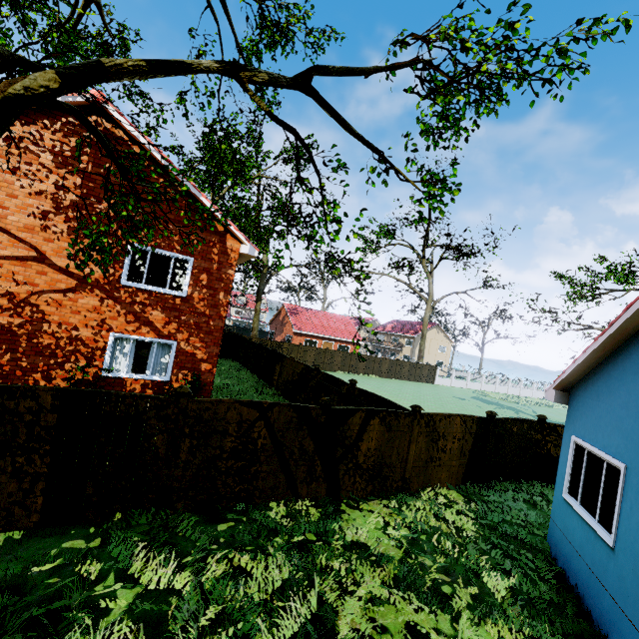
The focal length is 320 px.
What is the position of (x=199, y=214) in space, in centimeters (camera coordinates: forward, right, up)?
(721, -272, 238)

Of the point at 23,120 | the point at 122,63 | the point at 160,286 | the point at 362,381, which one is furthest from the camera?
the point at 362,381

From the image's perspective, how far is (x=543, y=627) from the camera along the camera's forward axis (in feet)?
16.7

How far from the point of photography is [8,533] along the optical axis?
5188 mm

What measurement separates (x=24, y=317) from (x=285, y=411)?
27.6ft

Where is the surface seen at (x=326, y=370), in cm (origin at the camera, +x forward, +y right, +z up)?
(3459, 81, -557)

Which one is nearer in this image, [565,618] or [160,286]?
[565,618]

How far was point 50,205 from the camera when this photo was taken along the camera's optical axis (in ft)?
31.2

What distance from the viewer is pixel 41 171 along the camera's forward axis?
9367mm

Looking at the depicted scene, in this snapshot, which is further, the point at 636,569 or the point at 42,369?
the point at 42,369

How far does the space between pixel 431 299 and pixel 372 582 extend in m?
50.3

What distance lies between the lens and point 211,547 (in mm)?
5727

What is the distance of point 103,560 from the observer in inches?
199

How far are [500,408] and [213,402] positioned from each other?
3147 cm

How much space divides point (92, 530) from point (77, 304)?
22.9ft

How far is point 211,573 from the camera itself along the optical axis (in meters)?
5.21

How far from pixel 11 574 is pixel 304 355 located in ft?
95.1

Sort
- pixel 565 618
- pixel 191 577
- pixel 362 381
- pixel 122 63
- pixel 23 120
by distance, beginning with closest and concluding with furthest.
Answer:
1. pixel 122 63
2. pixel 191 577
3. pixel 565 618
4. pixel 23 120
5. pixel 362 381

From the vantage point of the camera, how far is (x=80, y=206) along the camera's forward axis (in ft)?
32.2

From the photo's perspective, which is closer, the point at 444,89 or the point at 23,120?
the point at 444,89

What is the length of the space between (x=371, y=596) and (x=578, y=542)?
4.48m

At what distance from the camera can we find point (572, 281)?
23.3 m

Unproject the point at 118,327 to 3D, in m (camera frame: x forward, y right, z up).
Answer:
(10.44, -6.57, -0.28)
